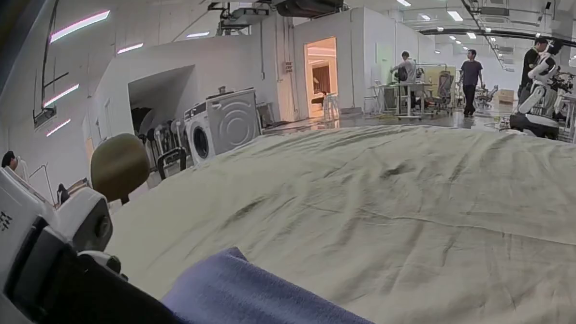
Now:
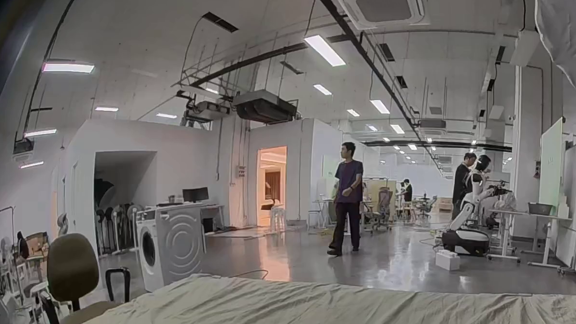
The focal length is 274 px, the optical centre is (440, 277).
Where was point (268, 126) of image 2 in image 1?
[313, 21]
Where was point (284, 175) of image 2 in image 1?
[334, 66]
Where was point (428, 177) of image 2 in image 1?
[487, 68]
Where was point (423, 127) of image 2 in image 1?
[484, 14]
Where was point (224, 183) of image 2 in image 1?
[271, 80]
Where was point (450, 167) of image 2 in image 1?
[512, 58]
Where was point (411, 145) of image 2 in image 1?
[470, 34]
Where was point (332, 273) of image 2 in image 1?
hidden
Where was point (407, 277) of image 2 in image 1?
hidden
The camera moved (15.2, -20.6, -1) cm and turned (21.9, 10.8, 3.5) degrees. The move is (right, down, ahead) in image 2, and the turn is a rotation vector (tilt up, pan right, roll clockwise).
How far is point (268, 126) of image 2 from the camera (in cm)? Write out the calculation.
Match in image 1: (313, 21)
Lens distortion: too large to triangulate
Depth by eye ~ 584.8 cm
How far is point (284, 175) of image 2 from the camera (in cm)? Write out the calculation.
Match in image 1: (334, 66)
Lens distortion: too large to triangulate
Depth by eye ~ 639.2 cm
